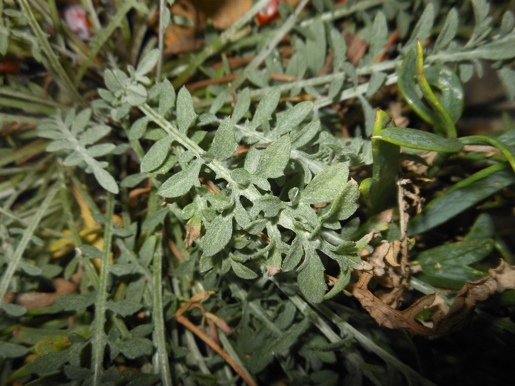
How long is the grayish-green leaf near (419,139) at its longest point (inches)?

0.9

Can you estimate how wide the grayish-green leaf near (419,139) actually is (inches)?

0.2

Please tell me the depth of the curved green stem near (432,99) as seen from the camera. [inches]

4.7

